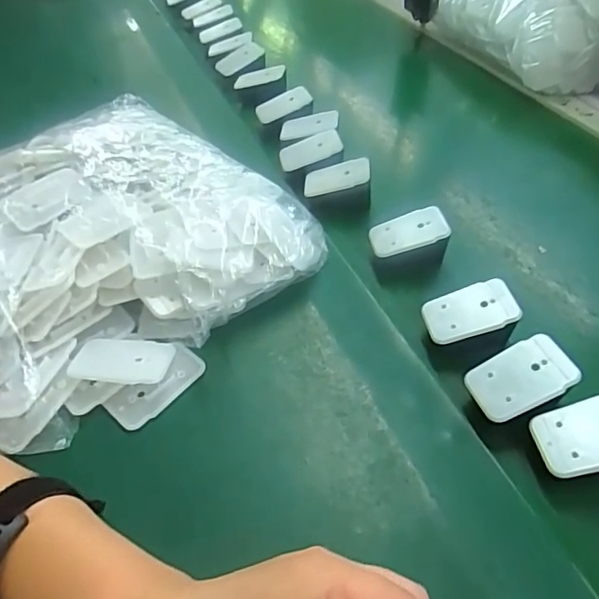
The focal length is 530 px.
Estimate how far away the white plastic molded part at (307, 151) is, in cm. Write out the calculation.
Edge pixels: (280, 164), (341, 140)
Physical size ~ 7.0 cm
Size in pixels = sqrt((341 - 280)**2 + (164 - 140)**2) = 66 px
Distance from the camera = focal length * physical size / size in pixels = 530 * 7.0 / 66 = 56.2 cm
